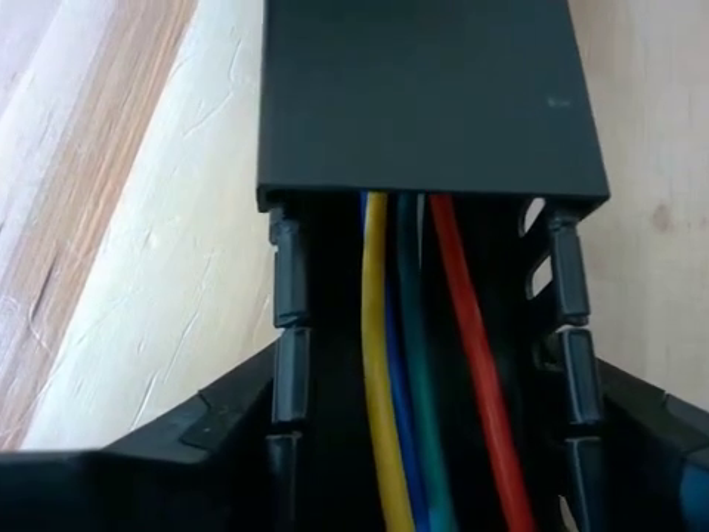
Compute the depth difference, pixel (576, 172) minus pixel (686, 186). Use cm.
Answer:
I'd say -4.3 cm.
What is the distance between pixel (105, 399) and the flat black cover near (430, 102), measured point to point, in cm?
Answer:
About 10.5 cm, straight-line.
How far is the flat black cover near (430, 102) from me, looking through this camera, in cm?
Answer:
I'd estimate 8.0 cm.
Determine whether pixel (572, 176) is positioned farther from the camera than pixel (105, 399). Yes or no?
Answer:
no
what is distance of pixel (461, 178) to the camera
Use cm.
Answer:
Estimated at 7.5 cm.
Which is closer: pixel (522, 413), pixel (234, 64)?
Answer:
I'd say pixel (522, 413).
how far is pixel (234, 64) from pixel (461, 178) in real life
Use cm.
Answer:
About 9.4 cm.
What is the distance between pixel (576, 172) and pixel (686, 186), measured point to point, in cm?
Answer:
My estimate is 6.6 cm.
